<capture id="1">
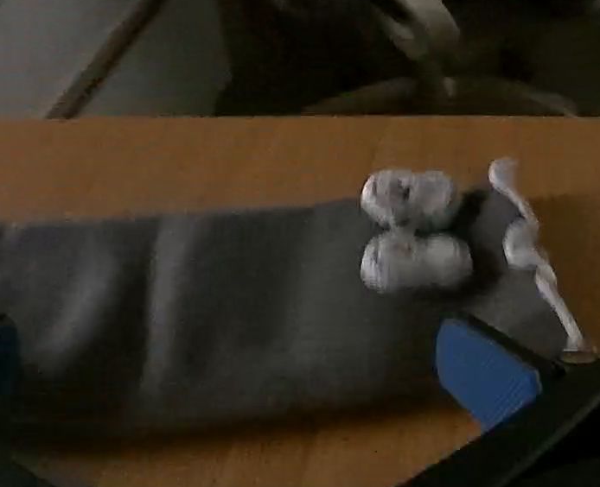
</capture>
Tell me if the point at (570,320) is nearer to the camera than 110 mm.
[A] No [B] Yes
[A] No
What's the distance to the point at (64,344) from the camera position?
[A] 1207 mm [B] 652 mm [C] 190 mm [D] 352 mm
[C] 190 mm
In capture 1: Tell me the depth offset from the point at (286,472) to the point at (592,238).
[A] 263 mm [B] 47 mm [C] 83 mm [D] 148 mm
[B] 47 mm
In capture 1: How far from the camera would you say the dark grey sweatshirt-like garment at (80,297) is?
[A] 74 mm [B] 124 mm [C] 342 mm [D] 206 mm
[D] 206 mm
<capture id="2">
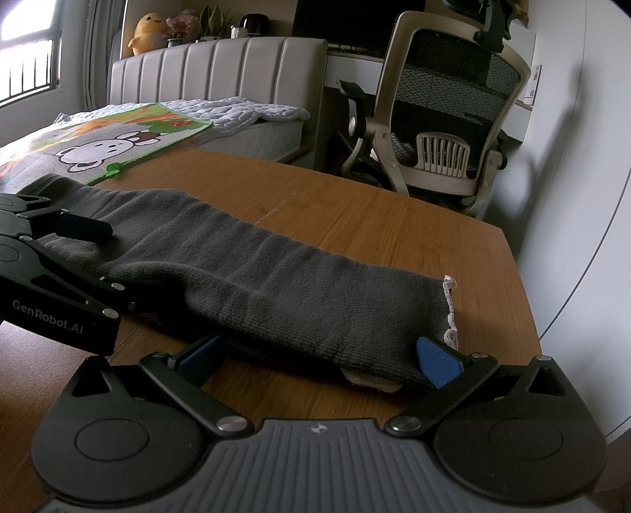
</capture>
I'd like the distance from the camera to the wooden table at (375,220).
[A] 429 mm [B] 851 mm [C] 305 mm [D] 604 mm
[C] 305 mm
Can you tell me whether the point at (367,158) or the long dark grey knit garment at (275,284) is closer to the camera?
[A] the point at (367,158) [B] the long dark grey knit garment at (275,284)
[B] the long dark grey knit garment at (275,284)
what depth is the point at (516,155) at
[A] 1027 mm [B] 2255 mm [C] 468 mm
[A] 1027 mm
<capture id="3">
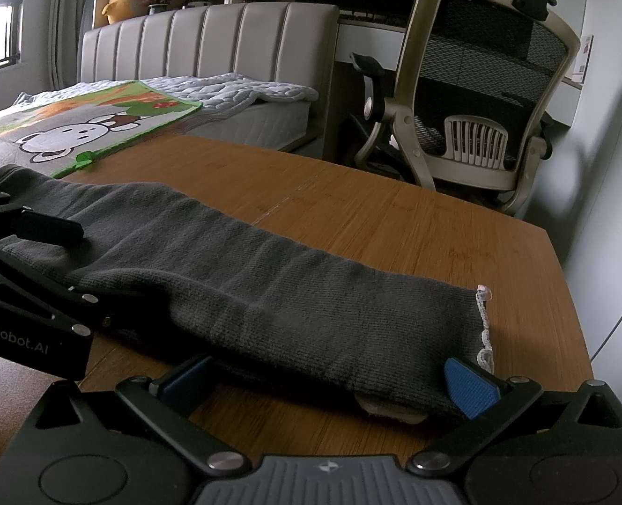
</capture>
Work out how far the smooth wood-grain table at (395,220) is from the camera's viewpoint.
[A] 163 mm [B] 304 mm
[B] 304 mm
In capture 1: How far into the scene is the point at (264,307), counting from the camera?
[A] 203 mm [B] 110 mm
[A] 203 mm
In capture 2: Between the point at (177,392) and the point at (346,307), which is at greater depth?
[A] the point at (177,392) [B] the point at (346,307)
[B] the point at (346,307)
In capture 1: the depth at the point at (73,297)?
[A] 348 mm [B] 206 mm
[B] 206 mm
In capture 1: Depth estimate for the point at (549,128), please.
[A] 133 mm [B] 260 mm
[B] 260 mm
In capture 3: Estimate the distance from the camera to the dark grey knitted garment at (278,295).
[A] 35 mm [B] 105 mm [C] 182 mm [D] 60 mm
[C] 182 mm
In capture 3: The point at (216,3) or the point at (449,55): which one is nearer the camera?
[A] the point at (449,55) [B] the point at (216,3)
[A] the point at (449,55)
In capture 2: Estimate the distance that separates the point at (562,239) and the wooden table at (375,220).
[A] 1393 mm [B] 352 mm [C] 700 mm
[C] 700 mm
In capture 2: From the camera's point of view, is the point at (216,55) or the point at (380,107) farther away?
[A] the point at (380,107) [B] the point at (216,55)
[B] the point at (216,55)
